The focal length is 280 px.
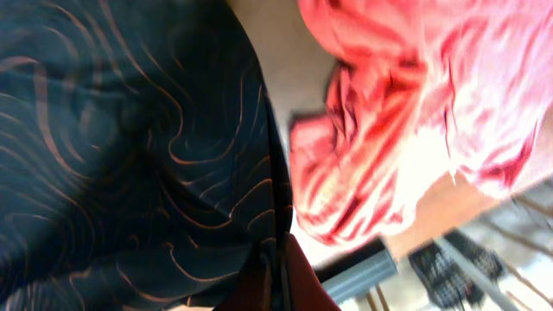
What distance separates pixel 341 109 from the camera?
26.7 centimetres

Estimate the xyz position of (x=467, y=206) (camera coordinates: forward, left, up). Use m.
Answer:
(0.387, -0.270, -0.074)

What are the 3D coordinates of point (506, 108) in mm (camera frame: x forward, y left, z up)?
(319, -268, 52)

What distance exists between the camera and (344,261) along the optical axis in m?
0.38

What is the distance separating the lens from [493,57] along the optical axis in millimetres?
285

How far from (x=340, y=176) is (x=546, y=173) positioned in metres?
0.32

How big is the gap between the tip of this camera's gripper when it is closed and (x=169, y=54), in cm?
17.2

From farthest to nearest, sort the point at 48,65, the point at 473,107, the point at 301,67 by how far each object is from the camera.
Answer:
the point at 473,107 > the point at 301,67 > the point at 48,65

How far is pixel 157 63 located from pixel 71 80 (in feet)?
0.20

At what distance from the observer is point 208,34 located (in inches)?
8.02

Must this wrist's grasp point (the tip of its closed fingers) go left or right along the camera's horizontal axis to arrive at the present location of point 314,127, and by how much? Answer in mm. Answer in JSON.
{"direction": "right", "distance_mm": 39}

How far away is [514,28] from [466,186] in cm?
19.2

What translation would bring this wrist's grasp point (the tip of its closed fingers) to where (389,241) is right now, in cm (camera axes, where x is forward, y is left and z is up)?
(29.2, -16.0, -8.6)

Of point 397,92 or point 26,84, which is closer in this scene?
point 26,84

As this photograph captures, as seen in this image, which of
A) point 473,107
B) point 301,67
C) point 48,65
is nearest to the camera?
point 48,65

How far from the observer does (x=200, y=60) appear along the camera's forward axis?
20.8 centimetres

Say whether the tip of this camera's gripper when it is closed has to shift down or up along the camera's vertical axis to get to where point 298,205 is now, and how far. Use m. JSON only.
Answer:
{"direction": "down", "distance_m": 0.023}

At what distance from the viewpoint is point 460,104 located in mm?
298

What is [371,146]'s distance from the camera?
0.28 meters

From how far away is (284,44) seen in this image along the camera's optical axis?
0.796ft

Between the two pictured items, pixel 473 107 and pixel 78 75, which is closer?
pixel 78 75

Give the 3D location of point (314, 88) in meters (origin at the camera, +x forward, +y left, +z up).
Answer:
(0.266, -0.039, 0.062)

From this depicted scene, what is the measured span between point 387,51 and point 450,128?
0.14 meters

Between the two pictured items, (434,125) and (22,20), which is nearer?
(22,20)

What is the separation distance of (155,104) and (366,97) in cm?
18.1

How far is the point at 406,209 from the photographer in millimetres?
359

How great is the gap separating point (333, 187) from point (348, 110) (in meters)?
0.09
